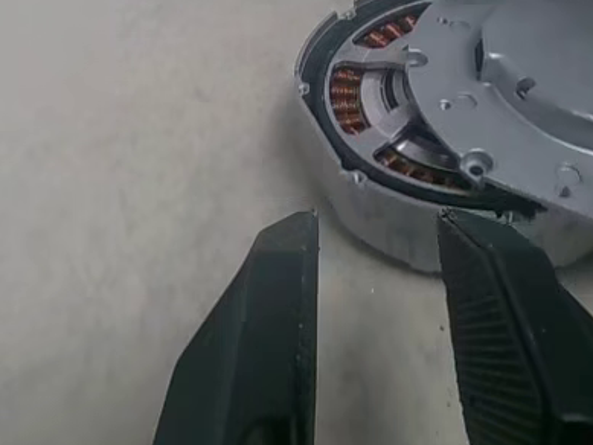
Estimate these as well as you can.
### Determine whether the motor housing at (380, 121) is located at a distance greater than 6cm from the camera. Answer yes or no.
Yes

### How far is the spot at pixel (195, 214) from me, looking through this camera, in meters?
The spot at pixel (195, 214) sits about 0.155m away.

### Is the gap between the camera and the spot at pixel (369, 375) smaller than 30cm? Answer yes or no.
Yes

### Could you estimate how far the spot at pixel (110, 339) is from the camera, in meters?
The depth is 0.136m.

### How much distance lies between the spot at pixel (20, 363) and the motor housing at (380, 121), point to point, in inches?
My estimate is 3.8in.

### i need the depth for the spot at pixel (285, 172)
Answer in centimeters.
The spot at pixel (285, 172) sits about 16.1cm away.

